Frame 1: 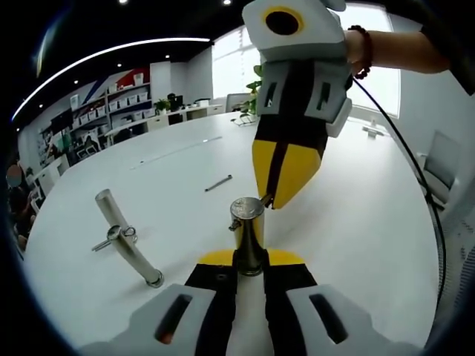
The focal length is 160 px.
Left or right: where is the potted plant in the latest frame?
left
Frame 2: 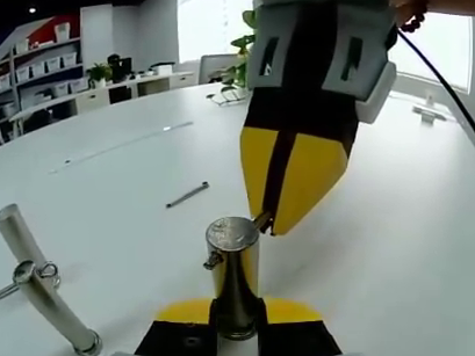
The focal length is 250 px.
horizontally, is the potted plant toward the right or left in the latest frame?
left
